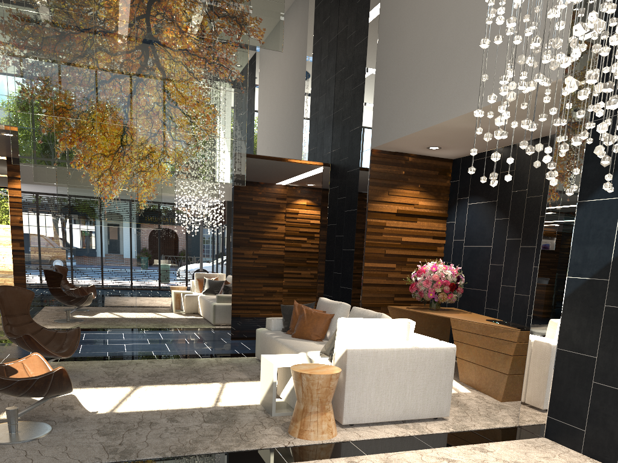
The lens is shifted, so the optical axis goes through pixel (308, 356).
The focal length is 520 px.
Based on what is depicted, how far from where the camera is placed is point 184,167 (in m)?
6.57

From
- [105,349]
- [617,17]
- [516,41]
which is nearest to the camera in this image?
[516,41]

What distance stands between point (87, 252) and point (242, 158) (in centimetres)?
252

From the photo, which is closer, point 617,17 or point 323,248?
point 617,17

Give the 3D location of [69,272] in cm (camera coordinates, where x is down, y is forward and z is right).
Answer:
(-116, 717, -330)

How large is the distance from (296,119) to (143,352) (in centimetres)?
417

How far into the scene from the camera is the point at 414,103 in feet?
19.4

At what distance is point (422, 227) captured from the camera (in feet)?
24.3

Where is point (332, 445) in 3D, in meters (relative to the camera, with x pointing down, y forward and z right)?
(0.66, 3.84, 0.17)

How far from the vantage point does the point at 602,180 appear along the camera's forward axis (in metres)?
3.69

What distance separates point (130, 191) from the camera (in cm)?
640

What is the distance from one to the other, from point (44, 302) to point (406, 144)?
17.2 ft

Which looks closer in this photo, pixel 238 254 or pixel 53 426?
pixel 53 426

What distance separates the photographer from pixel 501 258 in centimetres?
650

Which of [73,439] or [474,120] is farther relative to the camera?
[474,120]

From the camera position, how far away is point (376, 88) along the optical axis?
6724mm

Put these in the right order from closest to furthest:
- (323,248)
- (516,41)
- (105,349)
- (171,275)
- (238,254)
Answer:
(516,41) → (105,349) → (171,275) → (323,248) → (238,254)

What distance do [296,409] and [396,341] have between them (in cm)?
107

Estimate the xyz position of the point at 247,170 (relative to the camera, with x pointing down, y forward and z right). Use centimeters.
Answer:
(-331, 925, -110)

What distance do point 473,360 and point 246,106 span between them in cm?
428

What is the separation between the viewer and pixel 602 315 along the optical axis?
372 cm

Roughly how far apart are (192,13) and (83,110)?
1767mm

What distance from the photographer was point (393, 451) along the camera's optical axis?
149 inches
